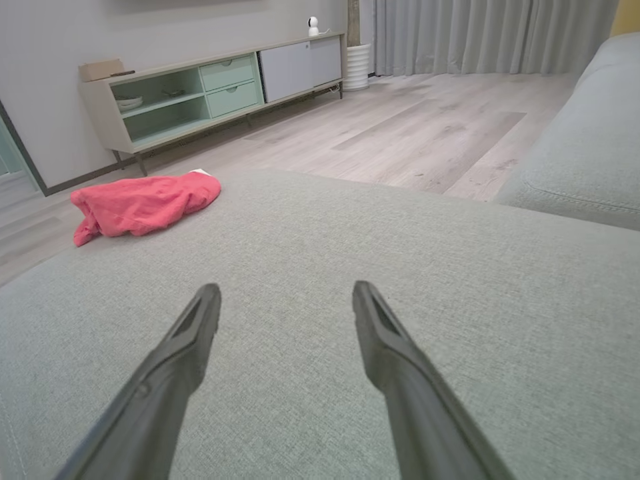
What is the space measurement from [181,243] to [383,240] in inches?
8.80

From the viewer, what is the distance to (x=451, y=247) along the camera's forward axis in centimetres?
30.1

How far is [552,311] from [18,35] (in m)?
2.31

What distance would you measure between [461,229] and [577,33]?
3.54 m

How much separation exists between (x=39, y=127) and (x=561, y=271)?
7.441 ft

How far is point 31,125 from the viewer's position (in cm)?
159.7

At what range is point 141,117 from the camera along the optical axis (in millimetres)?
1915

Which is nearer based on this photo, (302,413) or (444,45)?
(302,413)

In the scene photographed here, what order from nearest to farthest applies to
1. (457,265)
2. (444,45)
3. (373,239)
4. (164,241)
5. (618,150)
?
(457,265)
(373,239)
(164,241)
(618,150)
(444,45)

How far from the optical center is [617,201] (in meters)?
0.45

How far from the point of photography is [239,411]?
0.613ft

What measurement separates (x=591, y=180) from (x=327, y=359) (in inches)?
18.59

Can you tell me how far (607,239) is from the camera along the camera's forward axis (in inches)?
11.95

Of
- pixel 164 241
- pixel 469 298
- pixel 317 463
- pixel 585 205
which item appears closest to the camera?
pixel 317 463

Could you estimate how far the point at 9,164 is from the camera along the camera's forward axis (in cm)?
222.9

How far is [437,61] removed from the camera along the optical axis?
140.06 inches

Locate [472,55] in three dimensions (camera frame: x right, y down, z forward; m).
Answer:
(1.424, -1.733, 3.362)

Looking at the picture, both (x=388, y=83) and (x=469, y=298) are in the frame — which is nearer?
(x=469, y=298)

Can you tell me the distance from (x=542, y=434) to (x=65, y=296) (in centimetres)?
41.1

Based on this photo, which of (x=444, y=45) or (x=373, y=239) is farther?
(x=444, y=45)

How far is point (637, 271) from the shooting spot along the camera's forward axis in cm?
25.7

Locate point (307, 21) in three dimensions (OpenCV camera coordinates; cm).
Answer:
(-11.7, -185.2, 291.0)

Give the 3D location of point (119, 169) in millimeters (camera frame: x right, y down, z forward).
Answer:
(-1281, -460, 2003)
